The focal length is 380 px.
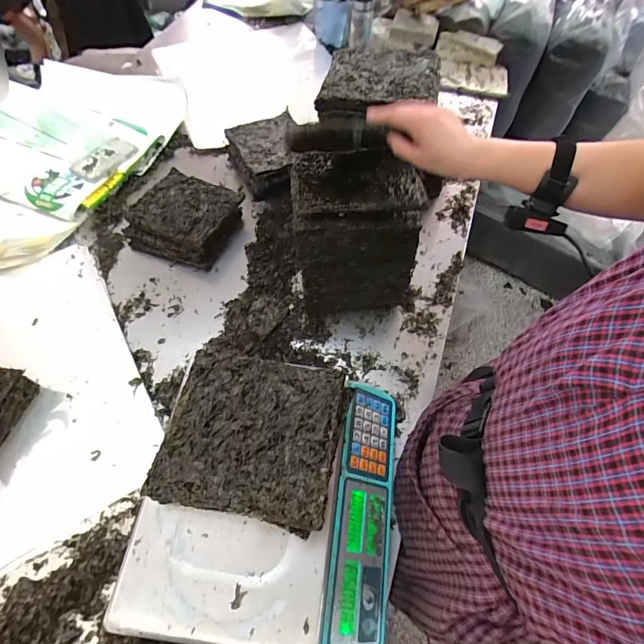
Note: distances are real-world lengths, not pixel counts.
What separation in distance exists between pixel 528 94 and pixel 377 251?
1315 mm

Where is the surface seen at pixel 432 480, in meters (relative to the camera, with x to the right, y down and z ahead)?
(0.132, 0.190, 0.452)

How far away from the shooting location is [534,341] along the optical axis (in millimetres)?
332

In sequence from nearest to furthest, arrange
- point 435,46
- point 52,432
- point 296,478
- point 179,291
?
point 296,478
point 52,432
point 179,291
point 435,46

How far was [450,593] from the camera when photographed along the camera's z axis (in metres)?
0.433

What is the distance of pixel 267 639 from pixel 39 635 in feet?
1.223

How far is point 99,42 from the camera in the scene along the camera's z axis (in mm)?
1522

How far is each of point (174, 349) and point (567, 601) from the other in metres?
0.688

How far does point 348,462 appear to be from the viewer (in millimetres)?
517

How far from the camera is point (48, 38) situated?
1.771 metres

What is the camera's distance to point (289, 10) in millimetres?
1409

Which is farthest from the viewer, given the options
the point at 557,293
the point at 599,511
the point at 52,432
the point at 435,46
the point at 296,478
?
the point at 557,293

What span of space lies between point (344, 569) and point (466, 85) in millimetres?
1432

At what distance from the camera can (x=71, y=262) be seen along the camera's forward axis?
822 mm

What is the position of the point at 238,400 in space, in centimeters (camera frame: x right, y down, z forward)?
(-10.3, 9.6, 46.7)

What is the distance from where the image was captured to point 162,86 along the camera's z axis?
1.124 metres

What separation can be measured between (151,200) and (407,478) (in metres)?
0.762

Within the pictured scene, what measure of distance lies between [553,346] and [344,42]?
4.914ft

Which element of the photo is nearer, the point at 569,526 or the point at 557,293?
the point at 569,526

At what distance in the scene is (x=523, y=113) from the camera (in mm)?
1483

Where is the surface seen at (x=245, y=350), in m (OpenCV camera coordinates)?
(-0.149, 0.056, 0.739)

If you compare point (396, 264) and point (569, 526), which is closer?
point (569, 526)

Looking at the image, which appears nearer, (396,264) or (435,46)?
(396,264)
